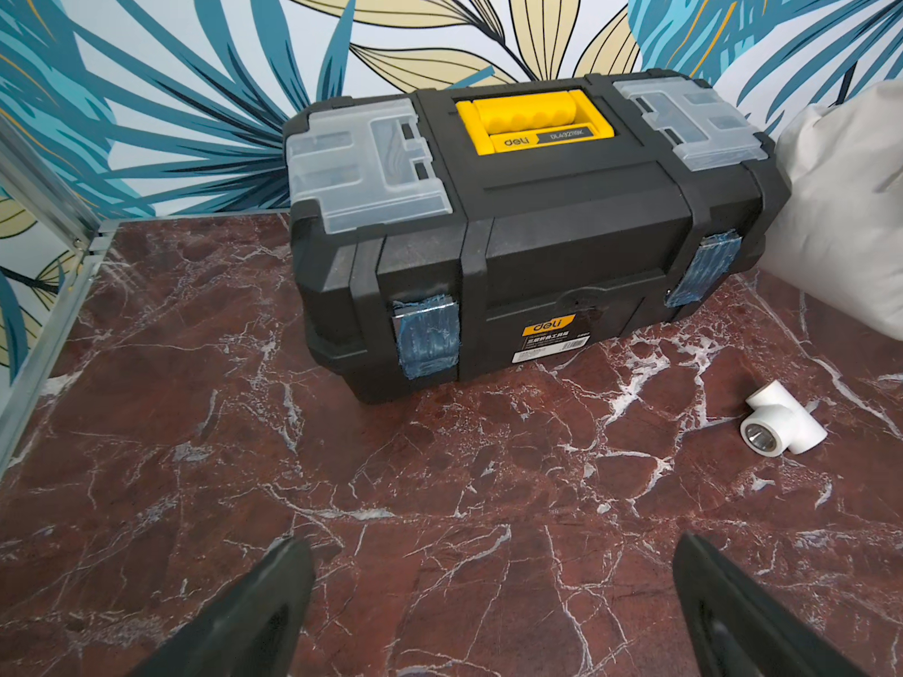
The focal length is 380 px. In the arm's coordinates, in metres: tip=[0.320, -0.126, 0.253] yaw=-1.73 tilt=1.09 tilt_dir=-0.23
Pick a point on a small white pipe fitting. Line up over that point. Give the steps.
Small white pipe fitting: at (780, 426)
Spot straight below the gripper: (454, 598)
Offset right in the image: about 0.292 m
Offset up in the image: about 0.124 m
Image right, in the arm's axes = (cos(yaw), sin(yaw)) = (cos(-1.73), sin(-1.73)) = (-0.159, -0.987)
Image up, in the arm's axes = (-sin(yaw), cos(yaw)) = (0.987, -0.159)
Move = offset right * image right + offset up * image up = 0.292 * (-0.159, -0.987) + 0.124 * (0.987, -0.159) = (0.076, -0.308) m
New position = tip + move = (0.320, -0.126) + (0.076, -0.308) = (0.396, -0.434) m
Distance to move = sqrt(0.076^2 + (-0.308)^2) = 0.317 m
Lined up to begin with (within 0.02 m)? 0.317 >= 0.02, so no
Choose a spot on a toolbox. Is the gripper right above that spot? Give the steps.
Toolbox: at (512, 221)
Spot straight below the gripper: (454, 598)
Offset right in the image: about 0.022 m
Offset up in the image: about 0.192 m
Image right, in the arm's axes = (cos(yaw), sin(yaw)) = (cos(-1.73), sin(-1.73)) = (-0.159, -0.987)
Image up, in the arm's axes = (-sin(yaw), cos(yaw)) = (0.987, -0.159)
Move = offset right * image right + offset up * image up = 0.022 * (-0.159, -0.987) + 0.192 * (0.987, -0.159) = (0.186, -0.052) m
New position = tip + move = (0.320, -0.126) + (0.186, -0.052) = (0.506, -0.178) m
Distance to move = sqrt(0.186^2 + (-0.052)^2) = 0.193 m
Lined up (within 0.02 m)? 0.193 >= 0.02, so no
